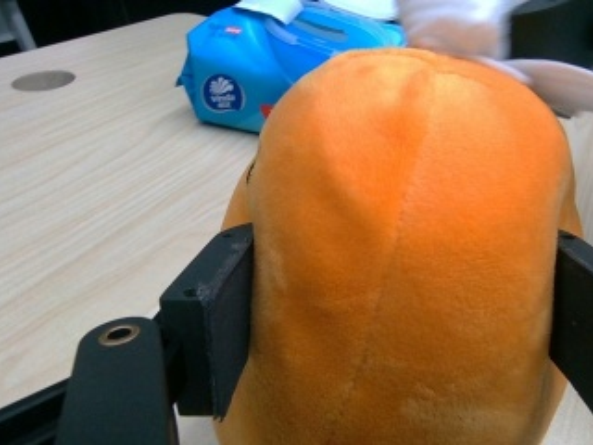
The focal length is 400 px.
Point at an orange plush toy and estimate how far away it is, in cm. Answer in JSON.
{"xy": [403, 197], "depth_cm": 7.2}
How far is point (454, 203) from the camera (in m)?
0.072
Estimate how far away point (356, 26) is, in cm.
31.9
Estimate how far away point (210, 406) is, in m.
0.070
